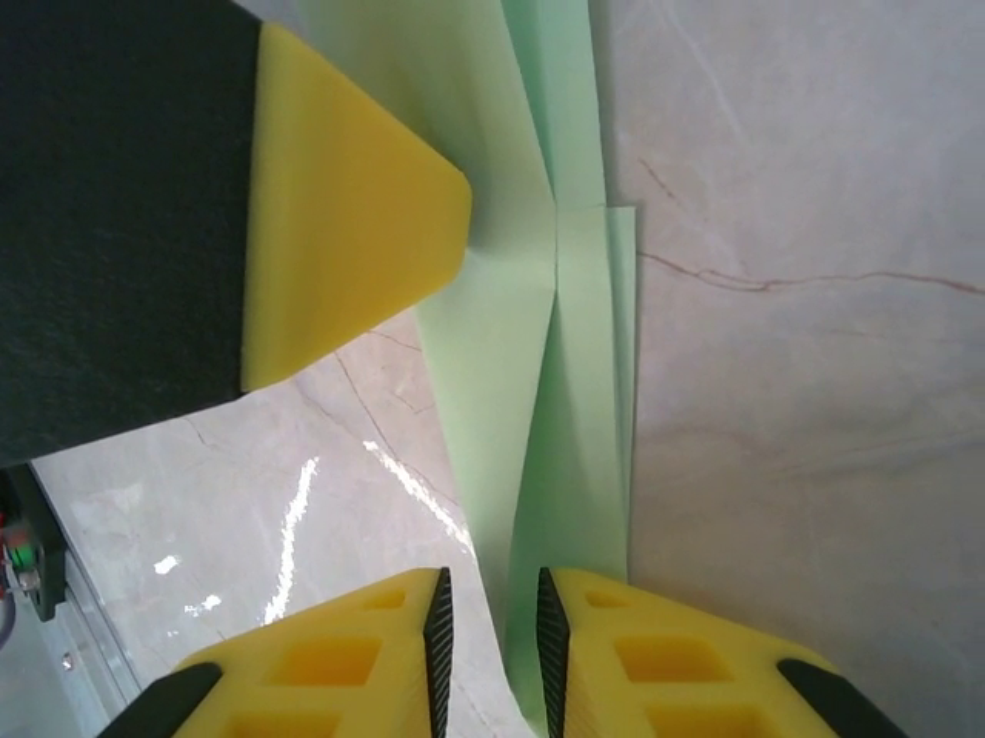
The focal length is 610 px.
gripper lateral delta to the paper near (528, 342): right 0.005 m
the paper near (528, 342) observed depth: 0.089 m
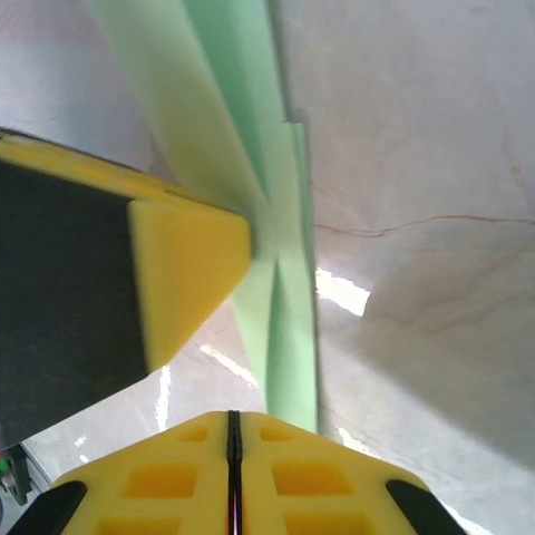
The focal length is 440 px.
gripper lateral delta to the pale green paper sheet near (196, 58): left 0.009 m
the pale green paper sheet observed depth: 0.108 m
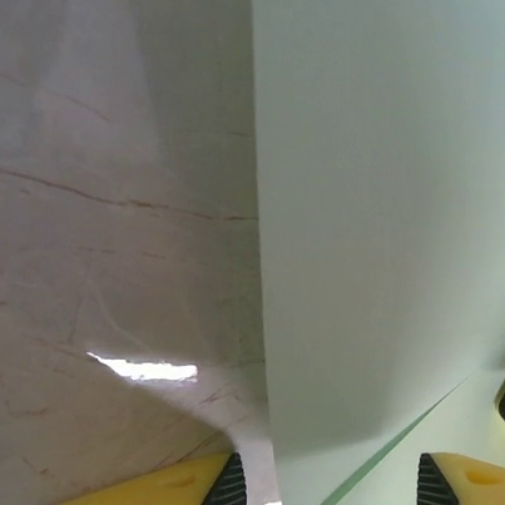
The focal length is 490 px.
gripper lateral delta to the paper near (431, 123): right 0.016 m
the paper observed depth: 0.080 m
